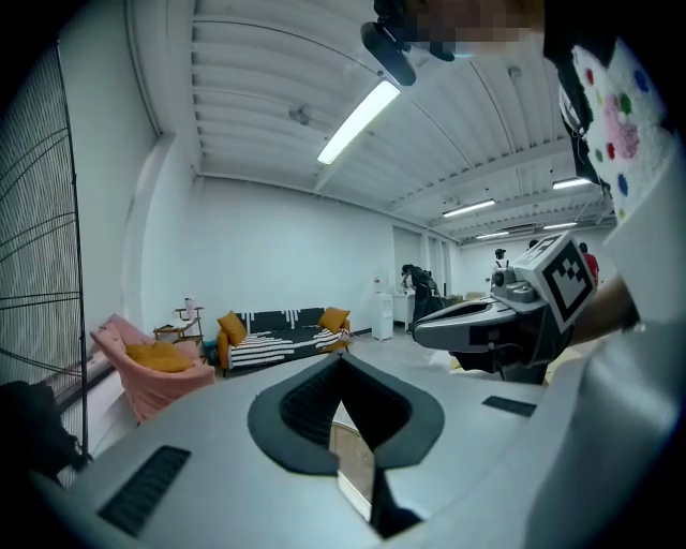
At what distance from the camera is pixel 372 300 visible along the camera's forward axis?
10.748ft

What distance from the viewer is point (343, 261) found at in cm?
299.7

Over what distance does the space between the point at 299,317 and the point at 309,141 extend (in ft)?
8.272

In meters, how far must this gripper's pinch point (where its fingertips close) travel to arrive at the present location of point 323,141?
2.398

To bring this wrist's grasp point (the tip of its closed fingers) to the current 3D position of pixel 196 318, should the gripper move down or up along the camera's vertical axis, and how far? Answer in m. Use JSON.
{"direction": "down", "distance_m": 0.441}

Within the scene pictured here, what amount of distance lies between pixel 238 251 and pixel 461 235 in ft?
18.582

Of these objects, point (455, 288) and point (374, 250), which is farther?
point (455, 288)

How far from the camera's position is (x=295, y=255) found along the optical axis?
2539mm

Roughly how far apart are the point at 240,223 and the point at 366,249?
7.667 ft

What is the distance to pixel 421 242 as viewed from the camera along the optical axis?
13.976 feet

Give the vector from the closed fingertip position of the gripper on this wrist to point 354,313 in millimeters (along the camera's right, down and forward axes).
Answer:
(243, 666, 2935)

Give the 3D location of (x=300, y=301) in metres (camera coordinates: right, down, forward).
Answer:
(-0.652, 0.412, 2.535)

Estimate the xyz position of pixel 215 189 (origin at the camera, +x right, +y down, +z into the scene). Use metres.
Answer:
(-1.894, -1.321, 1.906)

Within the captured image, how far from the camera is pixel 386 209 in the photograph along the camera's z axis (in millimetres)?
3398

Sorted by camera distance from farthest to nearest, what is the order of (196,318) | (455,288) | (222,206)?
(455,288) > (222,206) > (196,318)

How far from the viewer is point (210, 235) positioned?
187.0 cm

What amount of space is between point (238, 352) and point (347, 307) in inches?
76.98

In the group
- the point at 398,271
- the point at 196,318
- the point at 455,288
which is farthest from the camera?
the point at 455,288

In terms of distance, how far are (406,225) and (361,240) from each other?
5.469 ft

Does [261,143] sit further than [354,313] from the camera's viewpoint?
No

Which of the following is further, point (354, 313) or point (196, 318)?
point (354, 313)

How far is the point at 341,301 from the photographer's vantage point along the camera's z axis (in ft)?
9.575

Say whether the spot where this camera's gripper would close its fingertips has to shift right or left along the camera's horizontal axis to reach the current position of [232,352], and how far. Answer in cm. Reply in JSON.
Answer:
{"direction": "left", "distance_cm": 117.8}

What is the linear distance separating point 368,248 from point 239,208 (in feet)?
8.093

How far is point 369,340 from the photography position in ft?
9.111

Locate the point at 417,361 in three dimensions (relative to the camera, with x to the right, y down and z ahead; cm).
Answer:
(102.5, 115.3, 190.4)

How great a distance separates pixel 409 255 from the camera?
4.004 meters
